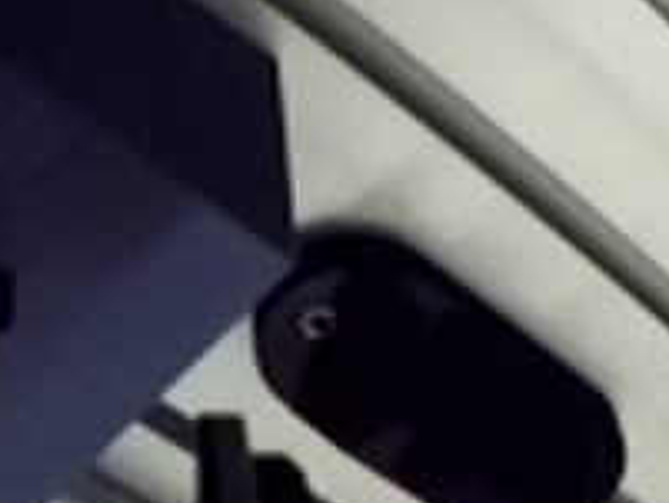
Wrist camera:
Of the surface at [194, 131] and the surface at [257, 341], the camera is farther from the surface at [257, 341].
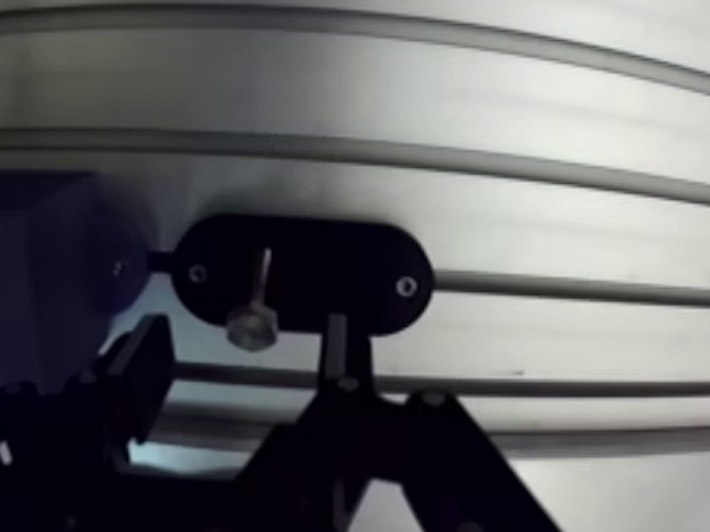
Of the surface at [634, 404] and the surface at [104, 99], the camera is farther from the surface at [634, 404].
